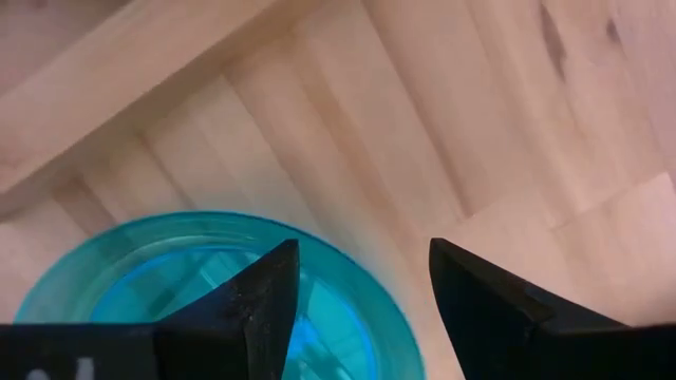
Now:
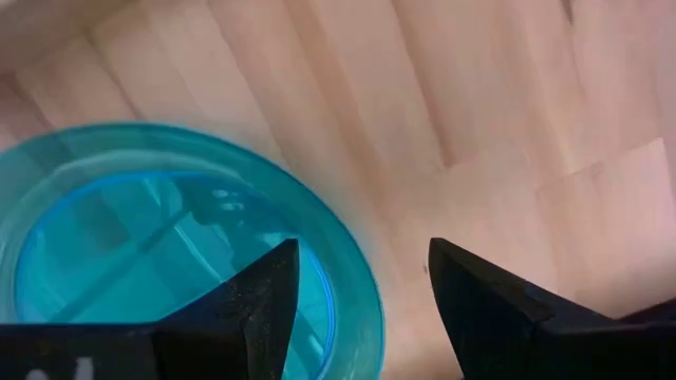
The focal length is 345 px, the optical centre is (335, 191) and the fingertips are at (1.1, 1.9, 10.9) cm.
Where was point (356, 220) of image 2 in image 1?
[391, 276]
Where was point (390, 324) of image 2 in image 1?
[429, 368]
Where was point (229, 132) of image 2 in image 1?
[265, 207]
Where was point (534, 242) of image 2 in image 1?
[559, 278]
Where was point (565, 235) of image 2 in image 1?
[587, 270]
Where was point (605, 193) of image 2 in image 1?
[621, 227]
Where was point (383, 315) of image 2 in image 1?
[422, 359]
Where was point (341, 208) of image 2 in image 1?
[374, 264]
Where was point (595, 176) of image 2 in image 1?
[609, 212]
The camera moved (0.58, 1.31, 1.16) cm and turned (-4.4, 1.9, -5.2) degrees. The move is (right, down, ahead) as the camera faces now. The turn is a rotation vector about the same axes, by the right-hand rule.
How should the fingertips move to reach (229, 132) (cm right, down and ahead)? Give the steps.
Match in image 1: (265, 207)
Lens distortion: small
With the camera's turn undone = (265, 207) rotated by (4.4, -1.9, 5.2) degrees = (253, 174)
Disparity in y = 174 − 132 = 42 px
Pixels from centre = 174 − 191 = -17 px
Depth = (focal length × move down − pixels from centre × move ahead) ÷ disparity = (345 × 1.31 − (-17) × 1.16) ÷ 42 = (451.95 − (-19.72)) ÷ 42 = 471.67 ÷ 42 = 11.2 cm
Right of the camera = (x − centre x) × depth ÷ focal length = (229 − 335) × 11.2 ÷ 345 = -3.4 cm
Down from the camera = (y − centre y) × depth ÷ focal length = (132 − 191) × 11.2 ÷ 345 = -1.9 cm
Offset = (right, down, depth) − fingertips = (-3.4, -1.9, 11.2) − (1.1, 1.9, 10.9) = (-4.5, -3.8, 0.3) cm
Would the fingertips close on that exact spot? no
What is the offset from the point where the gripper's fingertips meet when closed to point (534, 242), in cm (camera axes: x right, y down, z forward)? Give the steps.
Match in image 1: (559, 278)
Lens distortion: small
With the camera's turn undone = (559, 278) rotated by (4.4, -1.9, 5.2) degrees = (532, 267)
Disparity in y = 267 − 242 = 25 px
Pixels from centre = 267 − 191 = 76 px
Depth = (focal length × move down − pixels from centre × move ahead) ÷ disparity = (345 × 1.31 − 76 × 1.16) ÷ 25 = (451.95 − 88.16) ÷ 25 = 363.79 ÷ 25 = 14.6 cm
Right of the camera = (x − centre x) × depth ÷ focal length = (534 − 335) × 14.6 ÷ 345 = 8.4 cm
Down from the camera = (y − centre y) × depth ÷ focal length = (242 − 191) × 14.6 ÷ 345 = 2.2 cm
Offset = (right, down, depth) − fingertips = (8.4, 2.2, 14.6) − (1.1, 1.9, 10.9) = (7.3, 0.3, 3.7) cm
Would the fingertips close on that exact spot? no
